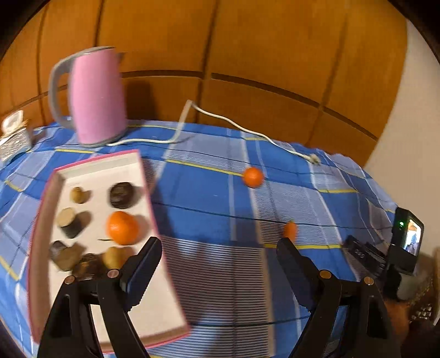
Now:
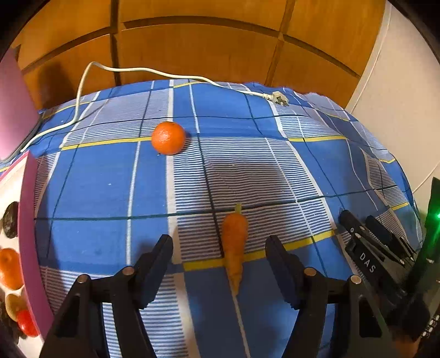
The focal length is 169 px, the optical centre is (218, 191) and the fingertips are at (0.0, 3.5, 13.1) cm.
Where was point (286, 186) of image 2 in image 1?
[315, 216]
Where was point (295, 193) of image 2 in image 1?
[320, 221]
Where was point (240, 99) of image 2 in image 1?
[289, 157]
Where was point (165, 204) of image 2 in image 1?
[252, 213]
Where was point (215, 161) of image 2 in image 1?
[277, 196]
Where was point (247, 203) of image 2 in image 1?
[294, 221]
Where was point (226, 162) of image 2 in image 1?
[283, 197]
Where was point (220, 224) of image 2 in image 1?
[281, 228]
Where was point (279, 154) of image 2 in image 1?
[312, 198]
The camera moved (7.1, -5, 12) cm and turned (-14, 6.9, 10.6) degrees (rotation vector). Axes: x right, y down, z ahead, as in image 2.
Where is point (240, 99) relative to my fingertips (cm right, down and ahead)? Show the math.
Same point in image 1: (289, 157)
Lens distortion: too large to triangulate
Depth ≈ 26.0 cm
Right of the camera ≈ 3.8 cm
Down from the camera ≈ -16.1 cm
Offset = (right, down, depth) − fingertips = (3.8, -16.1, 26.0) − (0.0, 3.5, 13.1) = (3.8, -19.6, 12.9) cm
Between the fingers? no
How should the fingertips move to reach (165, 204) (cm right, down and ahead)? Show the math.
Same point in image 1: (252, 213)
Lens distortion: small
Without the rotation = (252, 213) rotated by (14, -6.9, -10.6) degrees = (231, 167)
Disparity in x = 231 − 165 = 66 px
Pixels from centre = 231 − 218 = 13 px
Depth = (focal length × move right − pixels from centre × move ahead) ÷ disparity = (169 × 7.1 − 13 × 12) ÷ 66 = (1199.9 − 156) ÷ 66 = 1043.9 ÷ 66 = 15.8 cm
Right of the camera = (x − centre x) × depth ÷ focal length = (165 − 218) × 15.8 ÷ 169 = -5.0 cm
Down from the camera = (y − centre y) × depth ÷ focal length = (204 − 191) × 15.8 ÷ 169 = 1.2 cm
Offset = (right, down, depth) − fingertips = (-5.0, 1.2, 15.8) − (0.0, 3.5, 13.1) = (-5.0, -2.3, 2.7) cm
Between the fingers? no
